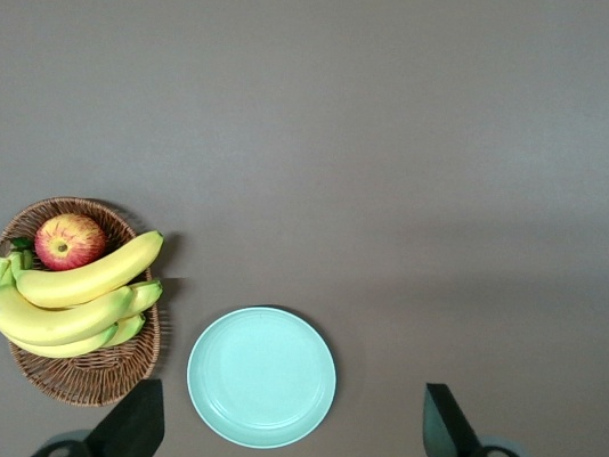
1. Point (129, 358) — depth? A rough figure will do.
Roughly 0.61 m.
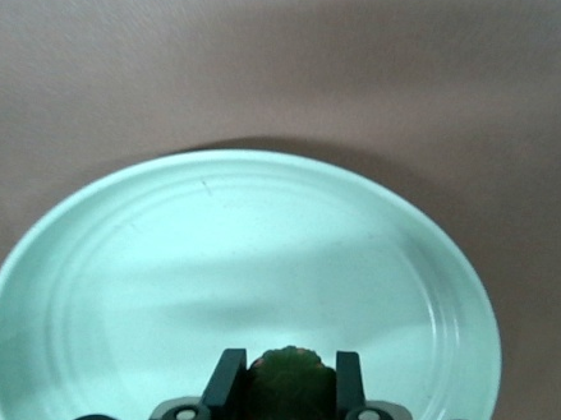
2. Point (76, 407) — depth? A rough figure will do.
Roughly 0.22 m.
